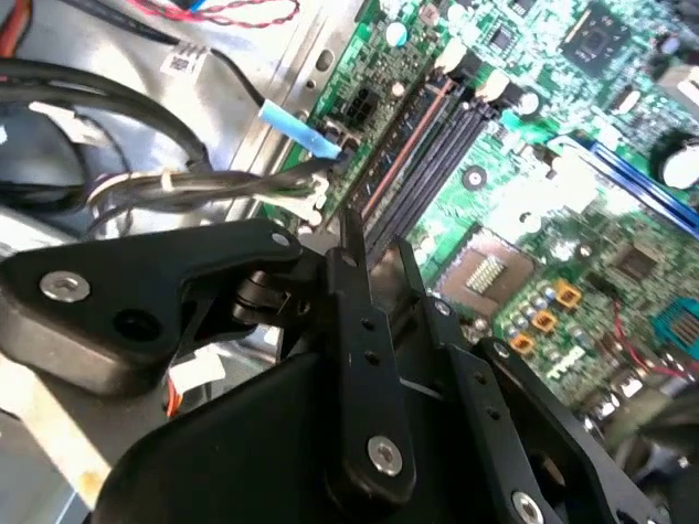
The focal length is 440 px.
How far does the camera sit from point <409, 306> in millimeters?
122 millimetres
Distance from camera to point <243, 354> minus distance to point <89, 361>: what is it in millimeters?
181 millimetres
Is point <550, 457> more distant from the camera than 73 millimetres? Answer yes or no.
yes
How far from the camera would you say point <618, 207> is in millimeters?
217 millimetres
Depth-wise, point <454, 94> or point <491, 416>: which comes first?
point <491, 416>
In three-dimensional space, how far apart are point <409, 306> and point <454, 94> in millimeters?
98 millimetres
